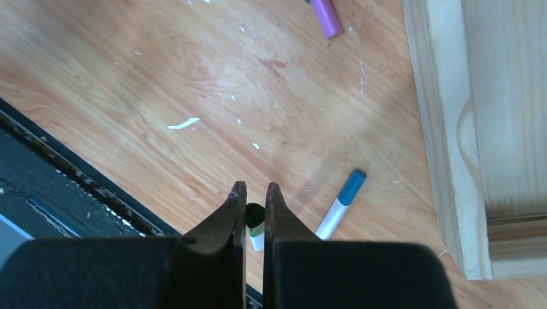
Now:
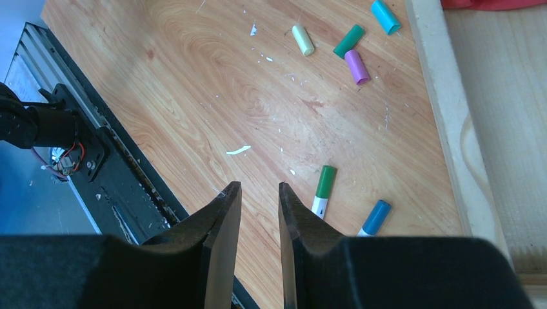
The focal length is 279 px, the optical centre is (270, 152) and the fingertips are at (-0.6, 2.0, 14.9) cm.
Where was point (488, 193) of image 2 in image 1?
[477, 177]
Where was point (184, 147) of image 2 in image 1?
[107, 122]
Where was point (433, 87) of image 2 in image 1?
[434, 63]
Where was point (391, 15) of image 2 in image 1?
out of view
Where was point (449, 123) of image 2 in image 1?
[448, 106]
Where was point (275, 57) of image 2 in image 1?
out of view
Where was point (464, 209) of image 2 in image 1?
[451, 192]
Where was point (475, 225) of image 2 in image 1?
[460, 206]
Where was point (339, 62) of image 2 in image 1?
[303, 6]
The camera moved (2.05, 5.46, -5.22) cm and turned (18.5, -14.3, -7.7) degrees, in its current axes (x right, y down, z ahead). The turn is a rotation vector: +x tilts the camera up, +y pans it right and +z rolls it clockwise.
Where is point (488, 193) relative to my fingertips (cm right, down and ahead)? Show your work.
Same point in image 1: (477, 177)
Lens distortion: small
With the camera's turn undone = (477, 177) rotated by (-18.5, 14.3, 7.7) degrees = (638, 345)
Shift in y = 345 - 193 = 152 px
Pixels from centre = 345 - 152 = 193 px
Depth = (focal length * move down - pixels from centre * move ahead) / shift = (279 * 5.46 - 193 * (-5.22)) / 152 = (1523.34 - (-1007.46)) / 152 = 2530.8 / 152 = 16.7 cm
Right of the camera = (x - centre x) * depth / focal length = (488 - 270) * 16.7 / 279 = 13.0 cm
Down from the camera = (y - centre y) * depth / focal length = (193 - 152) * 16.7 / 279 = 2.5 cm
Offset = (right, down, depth) - fingertips = (13.0, 2.5, 16.7) - (-0.6, 2.0, 14.9) = (13.6, 0.5, 1.8) cm
Is that point where the fingertips would close? no
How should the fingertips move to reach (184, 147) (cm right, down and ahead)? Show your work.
Same point in image 1: (107, 122)
Lens distortion: small
With the camera's turn undone = (107, 122) rotated by (-18.5, 14.3, 7.7) degrees = (189, 196)
Shift in y = 196 - 147 = 49 px
Pixels from centre = 196 - 152 = 44 px
Depth = (focal length * move down - pixels from centre * move ahead) / shift = (279 * 5.46 - 44 * (-5.22)) / 49 = (1523.34 - (-229.68)) / 49 = 1753.02 / 49 = 35.8 cm
Right of the camera ≈ -11.2 cm
Down from the camera ≈ -0.7 cm
Offset = (right, down, depth) - fingertips = (-11.2, -0.7, 35.8) - (-0.6, 2.0, 14.9) = (-10.6, -2.7, 20.9) cm
Is that point where the fingertips would close? no
